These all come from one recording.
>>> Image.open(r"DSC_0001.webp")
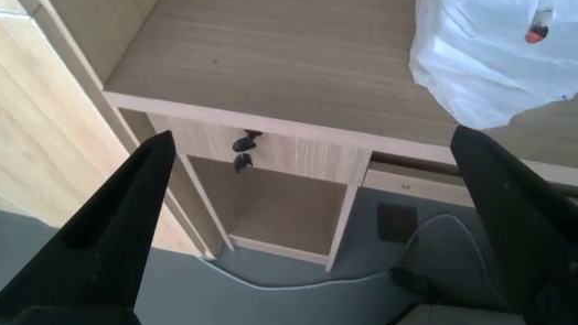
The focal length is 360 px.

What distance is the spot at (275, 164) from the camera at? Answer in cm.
50 centimeters
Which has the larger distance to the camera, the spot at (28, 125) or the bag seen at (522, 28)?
The spot at (28, 125)
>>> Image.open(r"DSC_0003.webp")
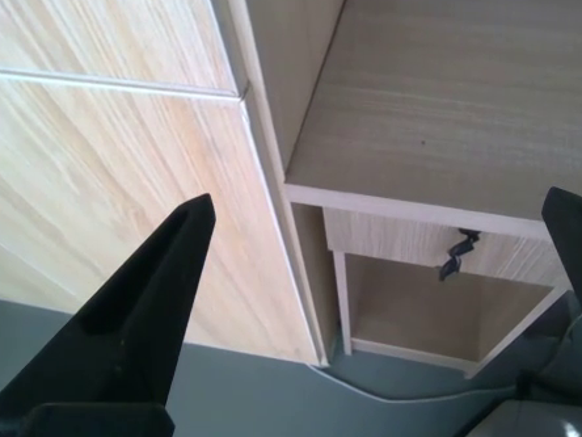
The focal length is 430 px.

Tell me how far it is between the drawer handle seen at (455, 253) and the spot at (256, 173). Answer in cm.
20 centimeters
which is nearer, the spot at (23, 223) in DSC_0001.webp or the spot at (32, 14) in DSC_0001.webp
The spot at (32, 14) in DSC_0001.webp
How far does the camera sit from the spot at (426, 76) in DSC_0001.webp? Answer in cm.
38 centimeters
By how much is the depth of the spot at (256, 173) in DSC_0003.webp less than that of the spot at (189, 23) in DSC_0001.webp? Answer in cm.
9 centimeters
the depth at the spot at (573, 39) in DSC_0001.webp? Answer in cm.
31 centimeters
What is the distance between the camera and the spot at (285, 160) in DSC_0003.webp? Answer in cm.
38 centimeters
